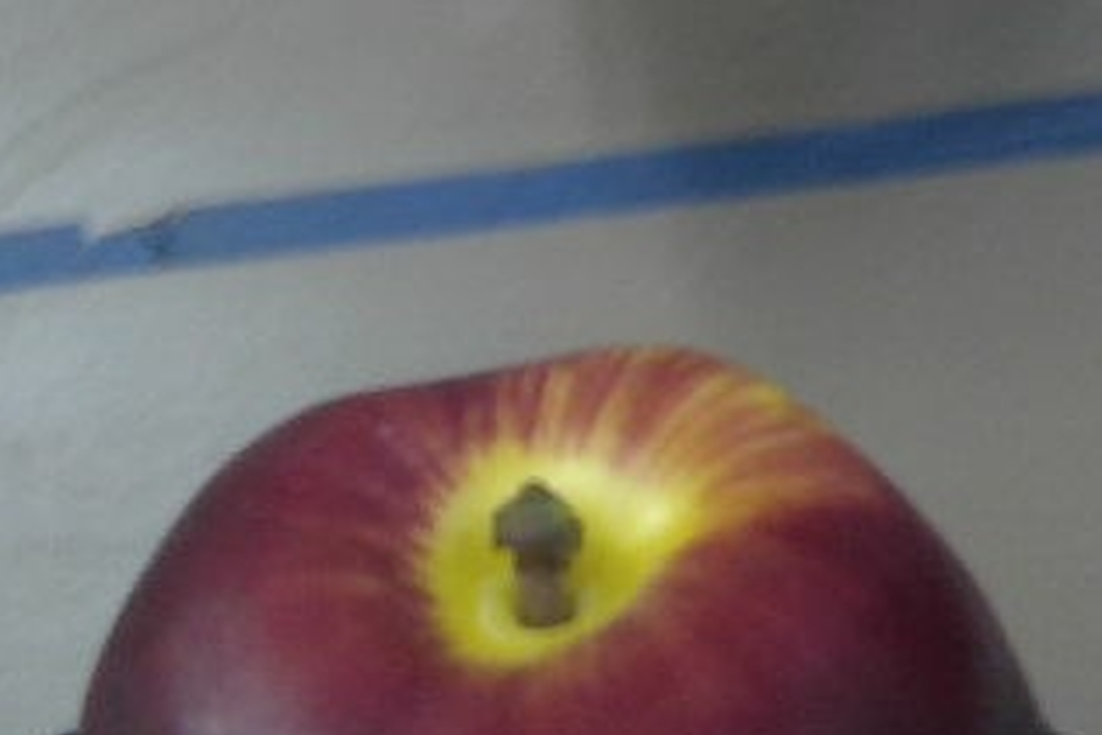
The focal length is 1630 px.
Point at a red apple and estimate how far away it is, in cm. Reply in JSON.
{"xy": [557, 694], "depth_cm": 12.8}
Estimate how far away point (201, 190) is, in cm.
25.5
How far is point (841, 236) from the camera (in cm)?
25.5
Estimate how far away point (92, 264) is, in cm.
25.9
